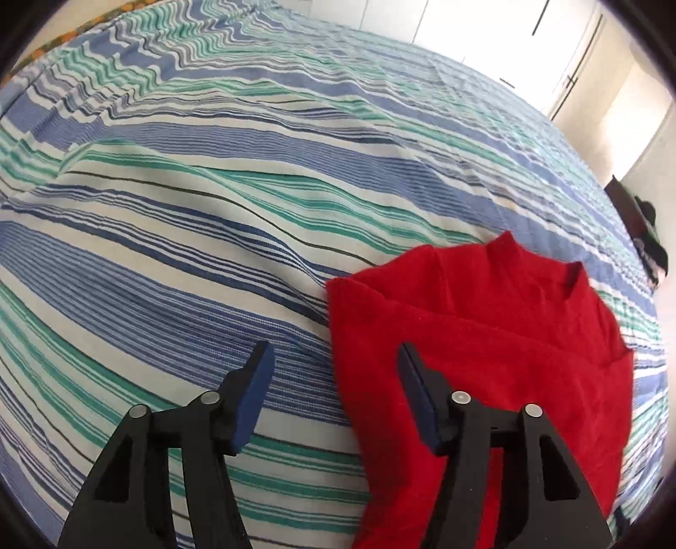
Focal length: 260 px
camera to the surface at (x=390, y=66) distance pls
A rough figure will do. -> 47 centimetres.
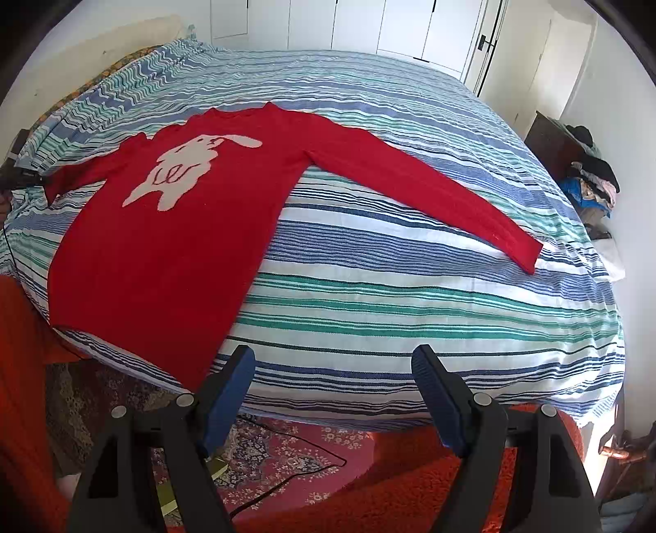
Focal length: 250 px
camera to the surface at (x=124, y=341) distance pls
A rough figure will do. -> 16 centimetres.
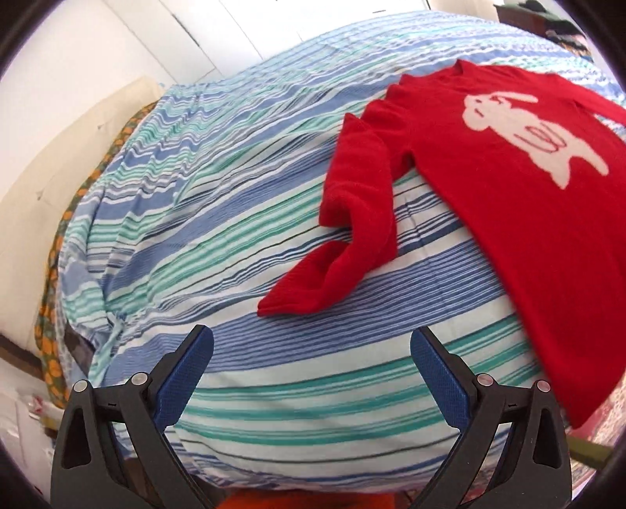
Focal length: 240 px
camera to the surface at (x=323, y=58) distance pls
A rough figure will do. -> 62 centimetres.
